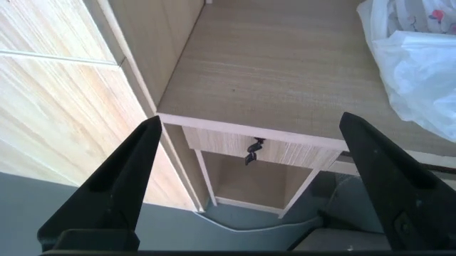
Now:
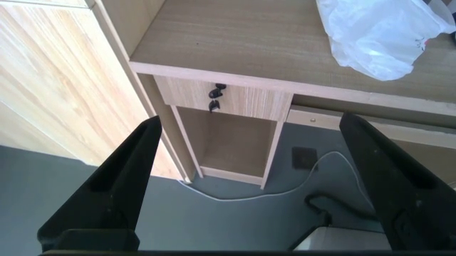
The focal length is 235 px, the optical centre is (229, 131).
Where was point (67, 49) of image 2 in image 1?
[85, 101]
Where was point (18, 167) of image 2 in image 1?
[19, 195]
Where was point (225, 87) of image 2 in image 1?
[264, 140]
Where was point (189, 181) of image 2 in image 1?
[202, 210]
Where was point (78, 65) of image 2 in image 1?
[95, 114]
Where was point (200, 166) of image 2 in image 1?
[215, 197]
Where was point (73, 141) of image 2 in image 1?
[81, 175]
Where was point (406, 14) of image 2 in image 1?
out of view
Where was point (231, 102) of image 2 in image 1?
[268, 152]
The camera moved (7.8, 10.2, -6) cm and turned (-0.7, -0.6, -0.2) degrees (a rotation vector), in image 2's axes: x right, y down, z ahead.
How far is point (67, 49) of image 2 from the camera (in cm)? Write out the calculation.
In image 1: (85, 101)
Lens distortion: small
Corrected for the turn = (85, 101) rotated by (0.7, 0.6, 0.2) degrees = (88, 98)
Disparity in y = 98 − 49 = 49 px
Pixels from centre = 98 − 131 = -33 px
Depth = (focal length × move down − pixels from centre × move ahead) ÷ disparity = (235 × 10.2 − (-33) × (-6)) ÷ 49 = (2397 − 198) ÷ 49 = 2199 ÷ 49 = 44.9 cm
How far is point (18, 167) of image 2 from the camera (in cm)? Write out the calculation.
In image 1: (19, 195)
Lens distortion: small
Corrected for the turn = (19, 195) rotated by (0.7, 0.6, 0.2) degrees = (24, 191)
Disparity in y = 191 − 167 = 24 px
Pixels from centre = 191 − 131 = 60 px
Depth = (focal length × move down − pixels from centre × move ahead) ÷ disparity = (235 × 10.2 − 60 × (-6)) ÷ 24 = (2397 − (-360)) ÷ 24 = 2757 ÷ 24 = 114.9 cm
